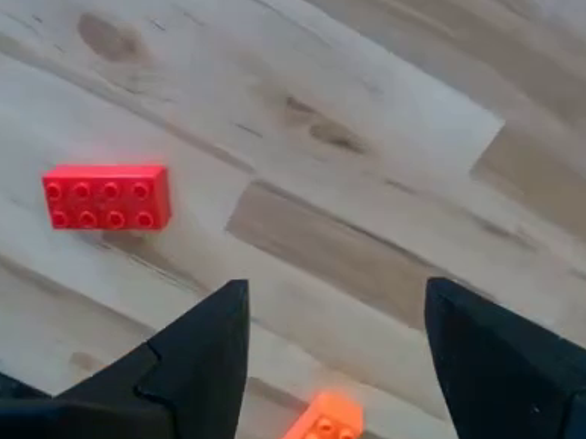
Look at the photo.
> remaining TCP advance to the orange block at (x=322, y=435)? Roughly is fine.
16 cm in the pointing direction.
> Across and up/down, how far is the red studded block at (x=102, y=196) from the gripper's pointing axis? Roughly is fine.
The gripper should go 12 cm to the left and 3 cm down.
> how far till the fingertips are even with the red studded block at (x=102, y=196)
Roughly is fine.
The red studded block at (x=102, y=196): 16 cm.
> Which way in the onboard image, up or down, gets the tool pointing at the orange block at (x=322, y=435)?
Down, in its own frame.
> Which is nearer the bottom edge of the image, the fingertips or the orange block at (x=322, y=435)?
The orange block at (x=322, y=435) is nearer the bottom of the image than the fingertips.
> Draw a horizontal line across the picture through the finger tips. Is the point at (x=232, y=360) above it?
No.
